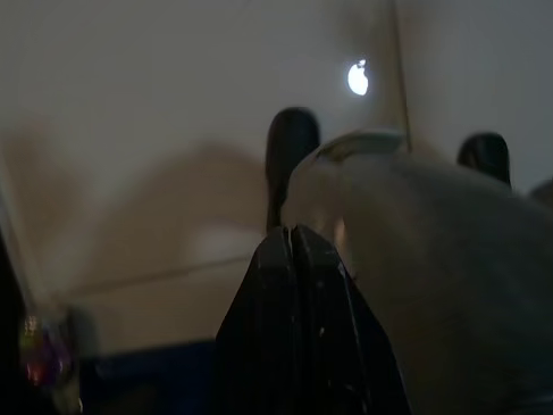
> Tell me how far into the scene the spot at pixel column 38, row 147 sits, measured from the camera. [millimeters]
560 mm
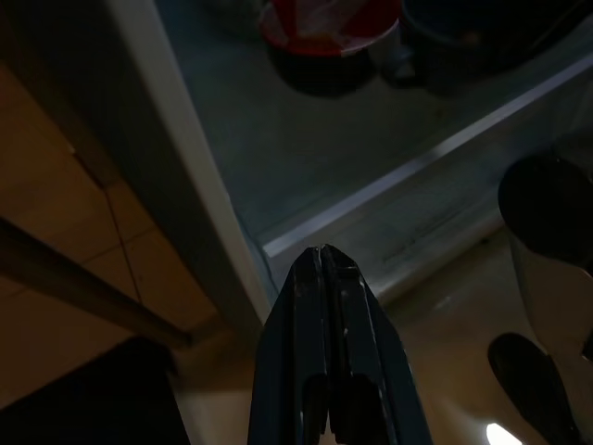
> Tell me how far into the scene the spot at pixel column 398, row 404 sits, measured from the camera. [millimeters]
64 mm
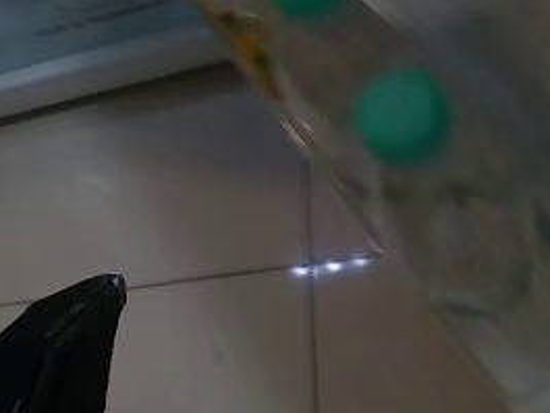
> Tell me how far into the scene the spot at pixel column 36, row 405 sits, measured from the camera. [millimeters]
81 mm
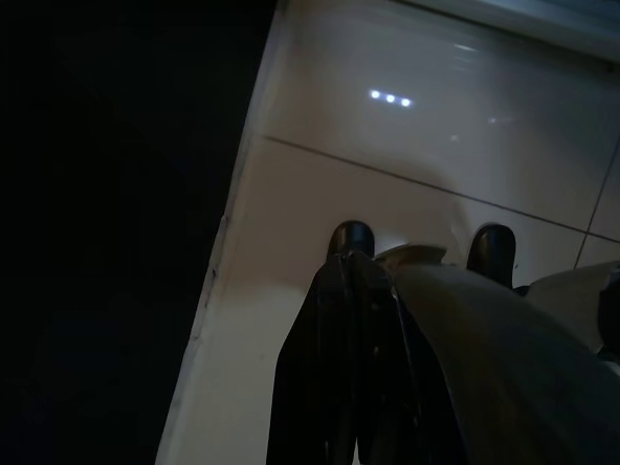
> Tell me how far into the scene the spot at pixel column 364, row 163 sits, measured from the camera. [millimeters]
588 mm
